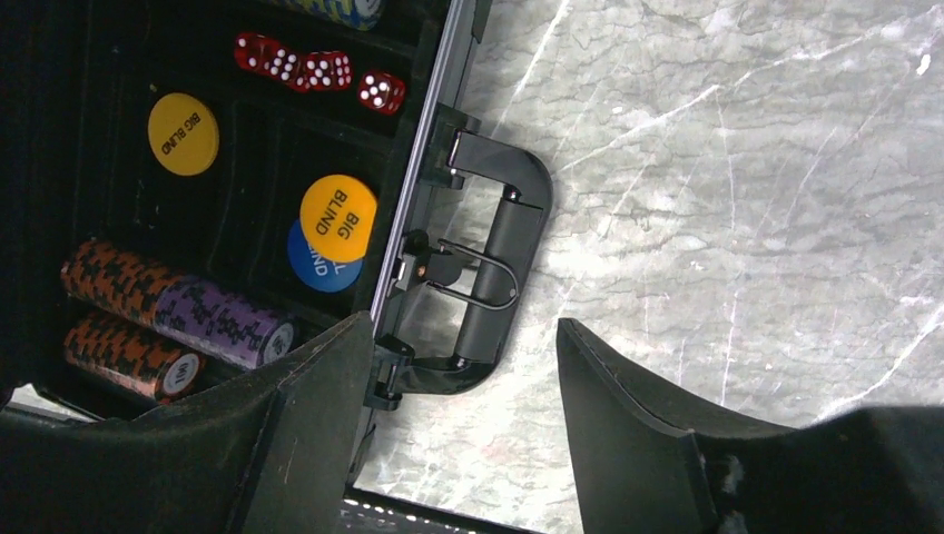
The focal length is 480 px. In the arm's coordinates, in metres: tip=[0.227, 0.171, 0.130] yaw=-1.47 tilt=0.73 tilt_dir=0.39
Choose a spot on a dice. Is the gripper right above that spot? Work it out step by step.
Dice: pixel (382, 89)
Spot straight below the gripper: (520, 267)
Offset right in the picture ≈ -0.068 m
Offset up in the picture ≈ 0.087 m
Picture right, in the arm's axes = (cos(yaw), sin(yaw)) = (cos(-1.47), sin(-1.47)) = (0.101, -0.995)
Picture up, in the arm's axes = (-sin(yaw), cos(yaw)) = (0.995, 0.101)
Move = offset right × picture right + offset up × picture up = -0.068 × (0.101, -0.995) + 0.087 × (0.995, 0.101) = (0.080, 0.076) m
Target = tip + move = (0.227, 0.171) + (0.080, 0.076) = (0.307, 0.247) m
Distance to move = √(0.080² + 0.076²) = 0.110 m
Lined up (within 0.02 m)? 0.110 ≥ 0.02, so no
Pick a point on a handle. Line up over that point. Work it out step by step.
Handle: pixel (487, 158)
Spot straight below the gripper: (520, 267)
Offset right in the picture ≈ -0.014 m
Offset up in the picture ≈ 0.054 m
Picture right, in the arm's axes = (cos(yaw), sin(yaw)) = (cos(-1.47), sin(-1.47)) = (0.101, -0.995)
Picture up, in the arm's axes = (-sin(yaw), cos(yaw)) = (0.995, 0.101)
Move = offset right × picture right + offset up × picture up = -0.014 × (0.101, -0.995) + 0.054 × (0.995, 0.101) = (0.052, 0.019) m
Target = tip + move = (0.227, 0.171) + (0.052, 0.019) = (0.279, 0.190) m
Distance to move = √(0.052² + 0.019²) = 0.055 m
Already lined up (within 0.02 m)? 0.055 ≥ 0.02, so no
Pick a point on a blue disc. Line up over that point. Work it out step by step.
Blue disc: pixel (328, 277)
Spot straight below the gripper: (520, 267)
Offset right in the picture ≈ -0.110 m
Offset up in the picture ≈ -0.011 m
Picture right, in the arm's axes = (cos(yaw), sin(yaw)) = (cos(-1.47), sin(-1.47)) = (0.101, -0.995)
Picture up, in the arm's axes = (-sin(yaw), cos(yaw)) = (0.995, 0.101)
Move = offset right × picture right + offset up × picture up = -0.110 × (0.101, -0.995) + (-0.011) × (0.995, 0.101) = (-0.022, 0.108) m
Target = tip + move = (0.227, 0.171) + (-0.022, 0.108) = (0.205, 0.279) m
Distance to move = √((-0.022)² + 0.108²) = 0.110 m
Already lined up (within 0.02 m)? 0.110 ≥ 0.02, so no
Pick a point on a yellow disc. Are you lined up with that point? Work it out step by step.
Yellow disc: pixel (182, 122)
Spot straight below the gripper: (520, 267)
Offset right in the picture ≈ -0.202 m
Offset up in the picture ≈ 0.078 m
Picture right, in the arm's axes = (cos(yaw), sin(yaw)) = (cos(-1.47), sin(-1.47)) = (0.101, -0.995)
Picture up, in the arm's axes = (-sin(yaw), cos(yaw)) = (0.995, 0.101)
Move = offset right × picture right + offset up × picture up = -0.202 × (0.101, -0.995) + 0.078 × (0.995, 0.101) = (0.057, 0.209) m
Target = tip + move = (0.227, 0.171) + (0.057, 0.209) = (0.284, 0.380) m
Distance to move = √(0.057² + 0.209²) = 0.217 m
Lined up (within 0.02 m)? 0.217 ≥ 0.02, so no
